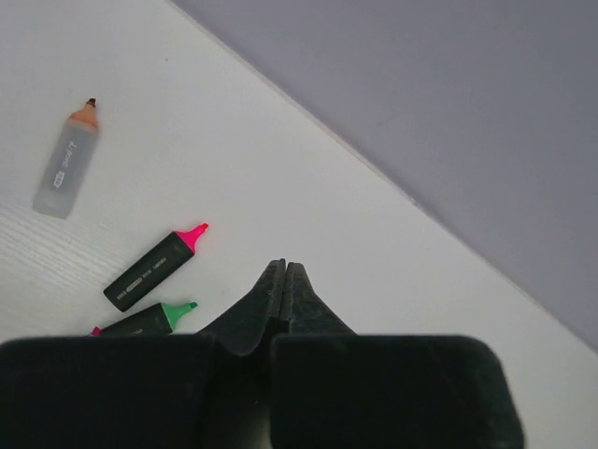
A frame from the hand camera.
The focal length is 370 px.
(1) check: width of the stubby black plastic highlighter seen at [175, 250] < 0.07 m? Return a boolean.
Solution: True
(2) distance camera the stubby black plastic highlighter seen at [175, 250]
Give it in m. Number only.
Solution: 0.306
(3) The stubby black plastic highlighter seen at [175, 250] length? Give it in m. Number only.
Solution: 0.099
